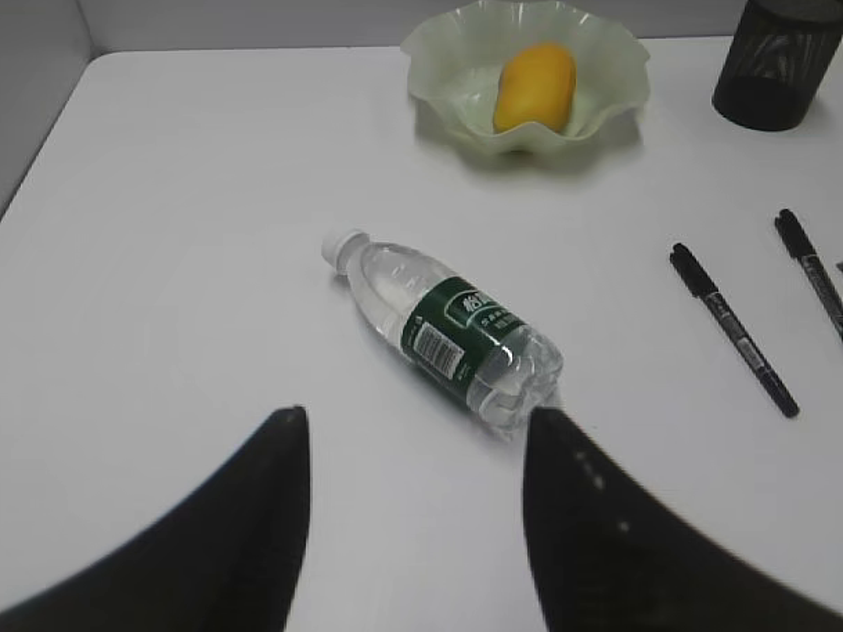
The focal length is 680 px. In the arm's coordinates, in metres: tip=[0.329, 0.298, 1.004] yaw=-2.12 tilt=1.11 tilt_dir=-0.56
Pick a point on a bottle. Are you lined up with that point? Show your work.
Bottle: at (445, 324)
Where the gripper would land if it went straight down: below the picture
Error right in the picture: about 0.026 m
Error up in the picture: about 0.185 m
Picture right, in the arm's axes = (cos(yaw), sin(yaw)) = (cos(-2.12), sin(-2.12)) = (-0.522, -0.853)
Picture up, in the arm's axes = (-sin(yaw), cos(yaw)) = (0.853, -0.522)
Move = error right * picture right + error up * picture up = 0.026 * (-0.522, -0.853) + 0.185 * (0.853, -0.522) = (0.144, -0.119) m
Target = tip + move = (0.329, 0.298) + (0.144, -0.119) = (0.473, 0.179) m
Distance to move = sqrt(0.144^2 + (-0.119)^2) = 0.187 m
Lined up (within 0.02 m)? 0.187 >= 0.02, so no
